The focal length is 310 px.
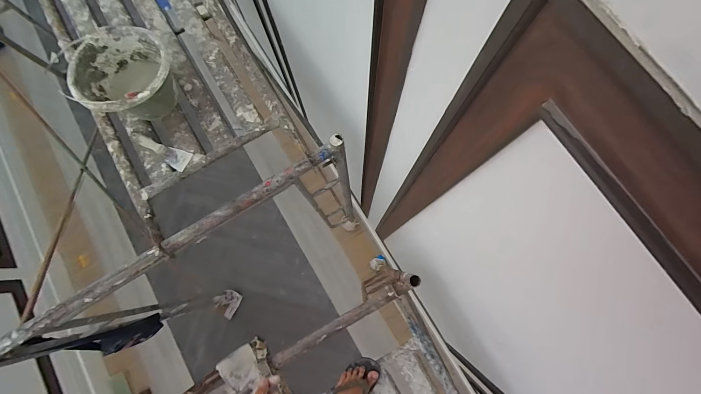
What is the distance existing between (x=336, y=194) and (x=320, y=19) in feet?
3.404

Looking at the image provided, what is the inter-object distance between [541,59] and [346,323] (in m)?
0.950

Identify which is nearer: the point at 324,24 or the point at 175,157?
the point at 175,157

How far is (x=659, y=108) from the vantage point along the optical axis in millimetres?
217

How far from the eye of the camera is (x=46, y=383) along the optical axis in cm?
181.9

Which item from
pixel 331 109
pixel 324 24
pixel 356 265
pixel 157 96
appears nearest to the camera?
pixel 157 96

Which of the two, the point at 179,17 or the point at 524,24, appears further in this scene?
the point at 179,17

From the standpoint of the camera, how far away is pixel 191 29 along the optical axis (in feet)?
3.402

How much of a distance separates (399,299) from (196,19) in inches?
46.11

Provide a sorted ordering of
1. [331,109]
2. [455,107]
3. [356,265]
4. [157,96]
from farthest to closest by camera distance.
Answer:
[356,265] > [331,109] > [157,96] > [455,107]

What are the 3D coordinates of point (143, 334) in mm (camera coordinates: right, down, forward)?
(-921, 612, 1374)

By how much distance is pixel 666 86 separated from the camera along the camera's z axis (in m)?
0.208

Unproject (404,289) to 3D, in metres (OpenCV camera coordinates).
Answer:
(0.186, 0.316, 1.058)

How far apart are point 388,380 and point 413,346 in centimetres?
13.6

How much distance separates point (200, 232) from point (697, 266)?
986 mm

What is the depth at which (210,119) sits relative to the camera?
3.153 ft

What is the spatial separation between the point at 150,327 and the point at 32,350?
45.3 cm

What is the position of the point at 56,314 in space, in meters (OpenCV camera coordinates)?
(-0.796, 0.318, 0.835)

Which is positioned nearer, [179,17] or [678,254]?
[678,254]

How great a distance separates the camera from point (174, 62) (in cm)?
100.3

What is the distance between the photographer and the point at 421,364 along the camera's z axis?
101.0 centimetres

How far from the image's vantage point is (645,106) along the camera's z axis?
0.225 metres

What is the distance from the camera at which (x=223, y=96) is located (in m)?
0.976
